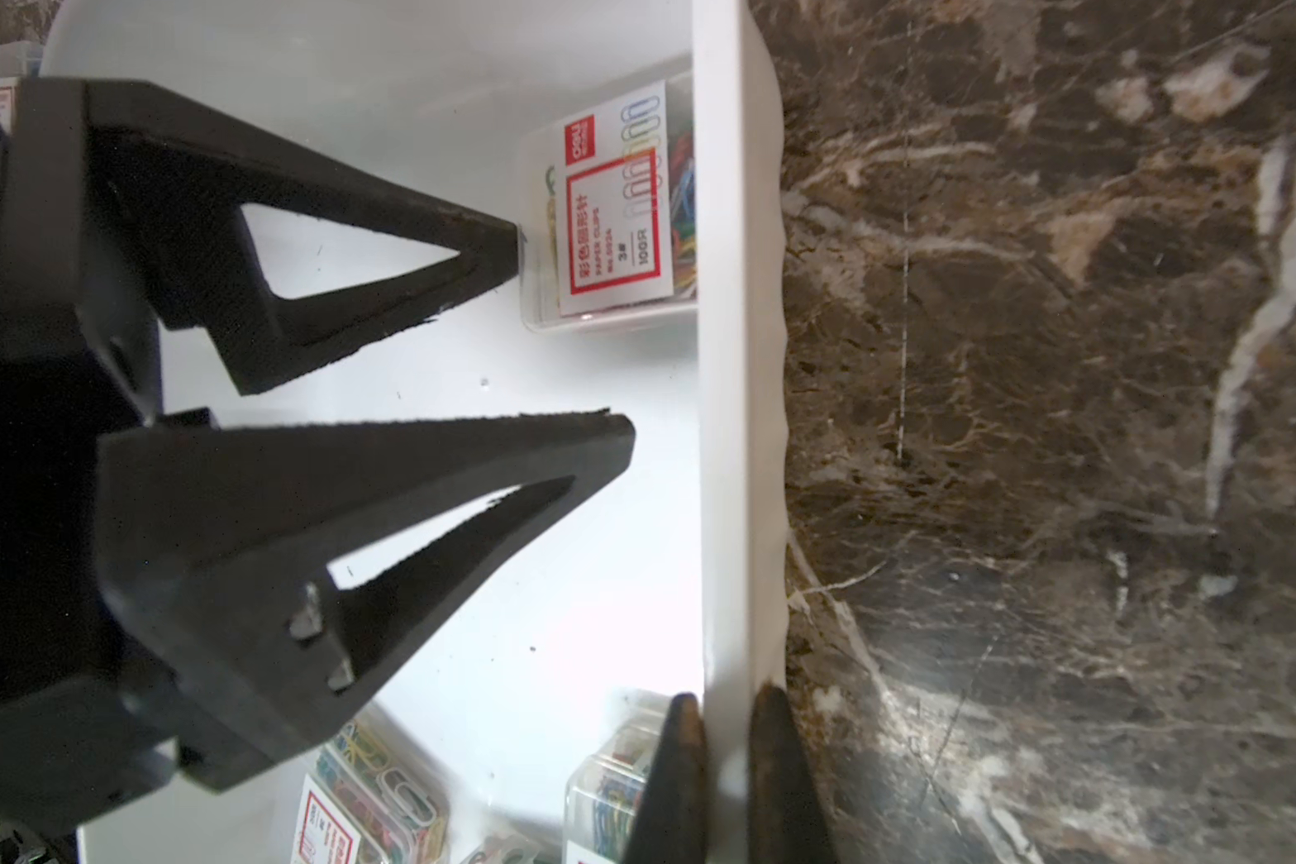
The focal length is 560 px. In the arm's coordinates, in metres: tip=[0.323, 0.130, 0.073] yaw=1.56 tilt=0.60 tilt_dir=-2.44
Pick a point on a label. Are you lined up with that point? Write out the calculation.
Label: pixel (326, 832)
Going straight down, the gripper lands at: (825, 604)
Error right in the image: about -0.187 m
Error up in the image: about -0.104 m
Image right, in the arm's axes = (cos(yaw), sin(yaw)) = (cos(1.56), sin(1.56)) = (0.011, 1.000)
Image up, in the arm's axes = (-sin(yaw), cos(yaw)) = (-1.000, 0.011)
Move = error right * image right + error up * image up = -0.187 * (0.011, 1.000) + (-0.104) * (-1.000, 0.011) = (0.102, -0.188) m
New position = tip + move = (0.323, 0.130) + (0.102, -0.188) = (0.425, -0.058) m
Distance to move = sqrt(0.102^2 + (-0.188)^2) = 0.214 m
Lined up (within 0.02 m)? 0.214 >= 0.02, so no
